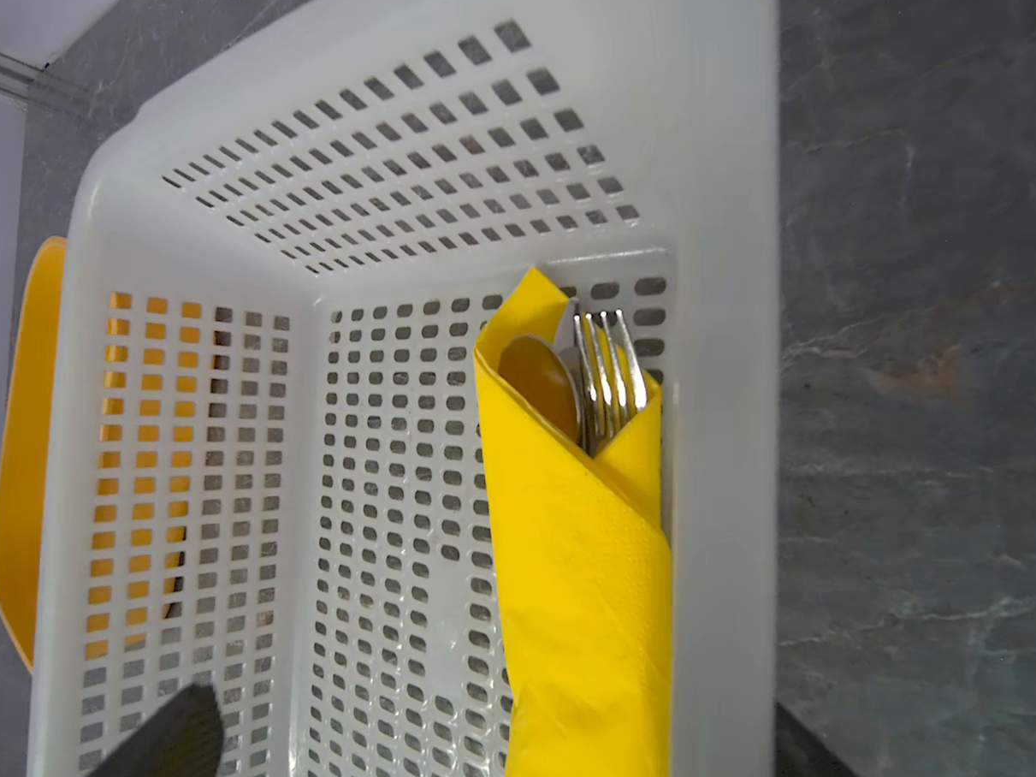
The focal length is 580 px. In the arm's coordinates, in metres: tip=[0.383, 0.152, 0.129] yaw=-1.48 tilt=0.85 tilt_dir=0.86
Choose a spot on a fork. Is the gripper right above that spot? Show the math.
Fork: pixel (610, 373)
Going straight down, the gripper lands at: (649, 605)
Offset right in the picture ≈ -0.016 m
Offset up in the picture ≈ 0.064 m
Picture right, in the arm's axes = (cos(yaw), sin(yaw)) = (cos(-1.48), sin(-1.48)) = (0.091, -0.996)
Picture up, in the arm's axes = (-sin(yaw), cos(yaw)) = (0.996, 0.091)
Move = offset right × picture right + offset up × picture up = -0.016 × (0.091, -0.996) + 0.064 × (0.996, 0.091) = (0.062, 0.022) m
Goal = tip + move = (0.383, 0.152) + (0.062, 0.022) = (0.445, 0.174) m
Distance to move = √(0.062² + 0.022²) = 0.066 m
Lined up (within 0.02 m)? 0.066 ≥ 0.02, so no
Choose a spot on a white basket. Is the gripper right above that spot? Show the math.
White basket: pixel (513, 105)
Going straight down, the gripper lands at: (649, 605)
Offset right in the picture ≈ -0.014 m
Offset up in the picture ≈ 0.122 m
Picture right, in the arm's axes = (cos(yaw), sin(yaw)) = (cos(-1.48), sin(-1.48)) = (0.091, -0.996)
Picture up, in the arm's axes = (-sin(yaw), cos(yaw)) = (0.996, 0.091)
Move = offset right × picture right + offset up × picture up = -0.014 × (0.091, -0.996) + 0.122 × (0.996, 0.091) = (0.120, 0.025) m
Goal = tip + move = (0.383, 0.152) + (0.120, 0.025) = (0.503, 0.177) m
Distance to move = √(0.120² + 0.025²) = 0.123 m
Lined up (within 0.02 m)? 0.123 ≥ 0.02, so no
